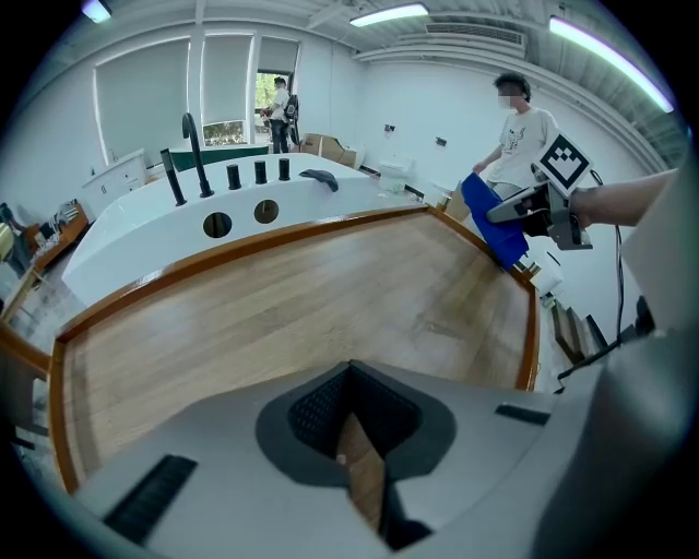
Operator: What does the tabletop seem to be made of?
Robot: The tabletop seems to be made of wood.
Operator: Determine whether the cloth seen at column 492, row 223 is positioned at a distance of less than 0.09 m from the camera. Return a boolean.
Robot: False
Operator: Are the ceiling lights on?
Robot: Yes, the ceiling lights are on.
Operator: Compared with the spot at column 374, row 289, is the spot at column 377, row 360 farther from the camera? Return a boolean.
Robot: False
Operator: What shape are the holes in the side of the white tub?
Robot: The holes are round.
